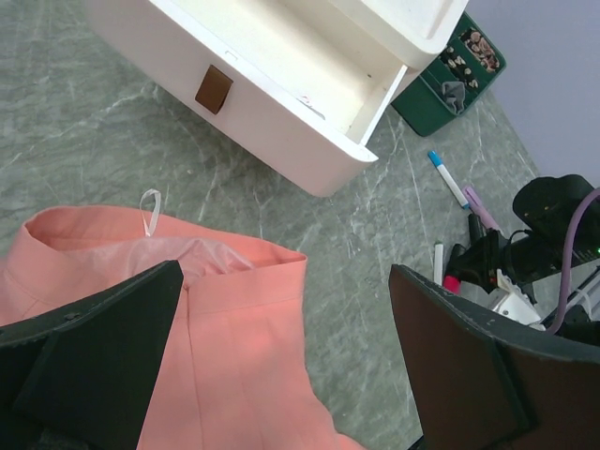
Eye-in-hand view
the drawer handle at (216, 86) width estimate - 21 millimetres
the drawer handle at (216, 86)/the green compartment tray at (419, 103) closer to camera - The drawer handle
range the green compartment tray at (419, 103) to the drawer handle at (216, 86) - 470 millimetres
